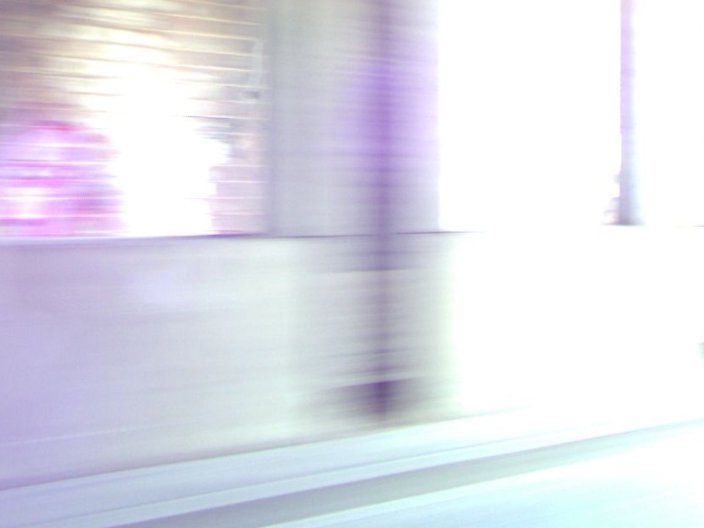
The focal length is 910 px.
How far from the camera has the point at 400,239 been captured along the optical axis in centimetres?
572

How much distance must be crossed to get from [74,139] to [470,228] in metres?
6.40

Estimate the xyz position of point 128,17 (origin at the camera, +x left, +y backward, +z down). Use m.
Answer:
(2.75, -10.81, -2.90)

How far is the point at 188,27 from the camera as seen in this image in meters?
11.2

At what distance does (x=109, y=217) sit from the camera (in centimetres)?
1092

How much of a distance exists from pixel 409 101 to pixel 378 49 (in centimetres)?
38

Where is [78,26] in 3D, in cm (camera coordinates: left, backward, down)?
(327, -1045, -272)

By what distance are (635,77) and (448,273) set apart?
89.4 inches

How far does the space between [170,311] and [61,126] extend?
662 centimetres

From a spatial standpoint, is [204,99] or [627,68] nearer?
[627,68]

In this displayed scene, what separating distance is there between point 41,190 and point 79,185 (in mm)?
467

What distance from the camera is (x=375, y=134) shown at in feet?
17.7

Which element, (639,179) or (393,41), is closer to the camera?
(393,41)

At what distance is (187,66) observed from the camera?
11313mm

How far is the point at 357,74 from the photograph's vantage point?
5309mm

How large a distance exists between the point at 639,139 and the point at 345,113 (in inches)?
101

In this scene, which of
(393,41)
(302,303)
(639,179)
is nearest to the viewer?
(302,303)

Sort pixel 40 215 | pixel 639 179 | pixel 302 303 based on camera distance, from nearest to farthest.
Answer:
pixel 302 303, pixel 639 179, pixel 40 215

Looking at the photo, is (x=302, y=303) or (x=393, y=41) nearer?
(x=302, y=303)

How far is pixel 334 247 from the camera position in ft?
17.8

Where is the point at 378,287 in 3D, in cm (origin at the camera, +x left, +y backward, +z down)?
(-15, -554, 13)

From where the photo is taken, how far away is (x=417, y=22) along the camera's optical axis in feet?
17.8

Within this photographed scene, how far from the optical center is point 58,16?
33.9 feet
